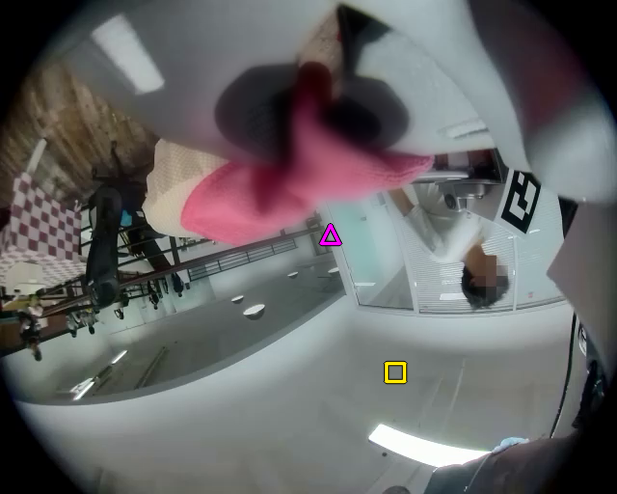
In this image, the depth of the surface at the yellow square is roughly 6.5 ft.
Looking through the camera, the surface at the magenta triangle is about 8.4 ft away.
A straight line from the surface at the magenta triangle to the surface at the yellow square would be 9.6 ft long.
